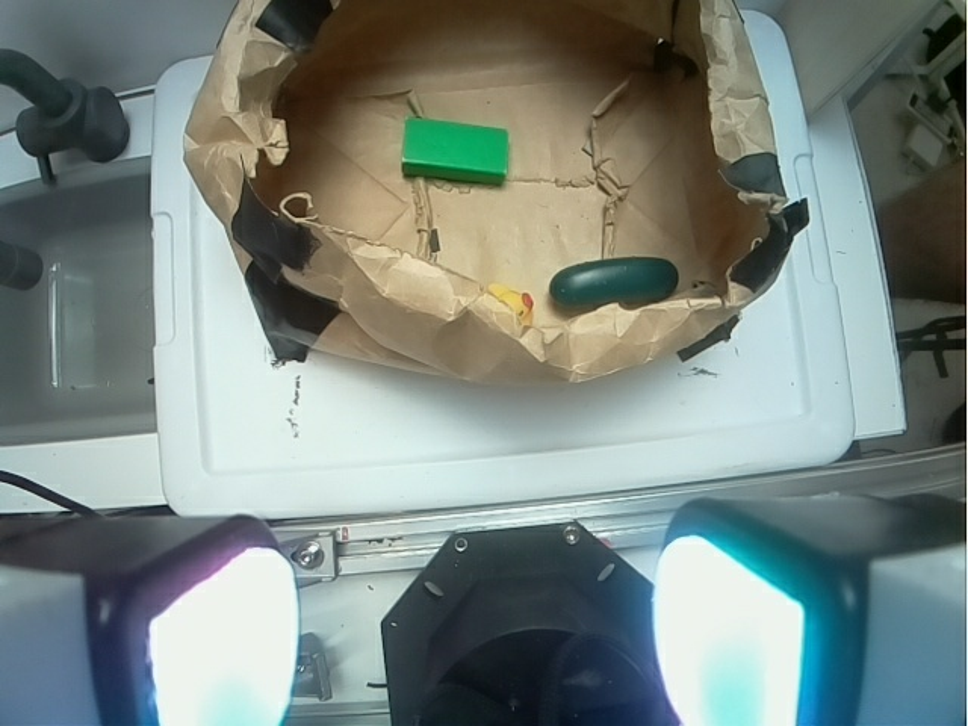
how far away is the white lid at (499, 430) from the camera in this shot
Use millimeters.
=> 303 mm
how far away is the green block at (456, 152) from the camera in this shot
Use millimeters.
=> 296 mm
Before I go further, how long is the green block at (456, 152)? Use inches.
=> 2.5 in
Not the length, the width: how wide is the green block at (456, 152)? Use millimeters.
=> 37 mm
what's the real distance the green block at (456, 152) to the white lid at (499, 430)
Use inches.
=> 6.7 in
